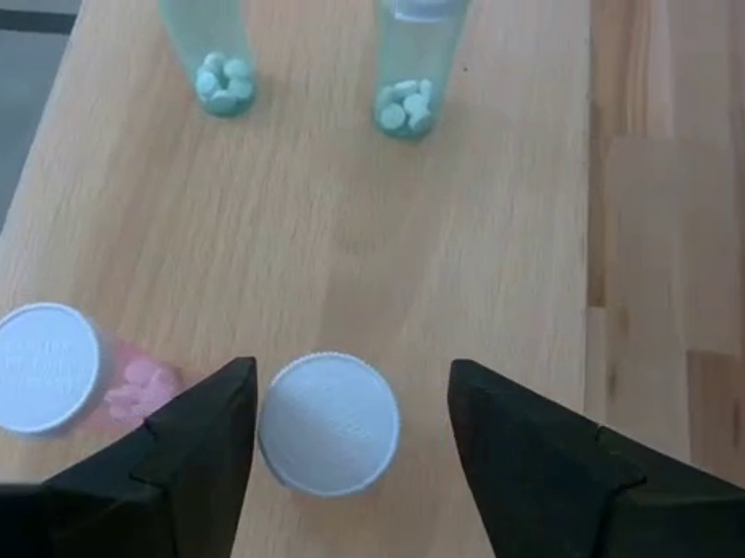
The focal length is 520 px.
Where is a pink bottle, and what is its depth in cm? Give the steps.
Position in the image: (63, 378)
Edges: (40, 435), (101, 331)
Size in pixels = √((101 - 40)² + (435 - 331)²) = 121 px
Real size ≈ 2.2 cm
Distance from the camera = focal length × real size / size in pixels = 520 × 2.2 / 121 = 9.5 cm
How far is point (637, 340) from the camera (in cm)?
29.9
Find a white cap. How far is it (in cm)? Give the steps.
Position in the image: (332, 420)
Edges: (309, 493), (351, 357)
Size in pixels = √((351 - 309)² + (493 - 357)²) = 142 px
Real size ≈ 2.6 cm
Distance from the camera = focal length × real size / size in pixels = 520 × 2.6 / 142 = 9.5 cm
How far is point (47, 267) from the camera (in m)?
0.173
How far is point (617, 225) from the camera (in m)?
0.319
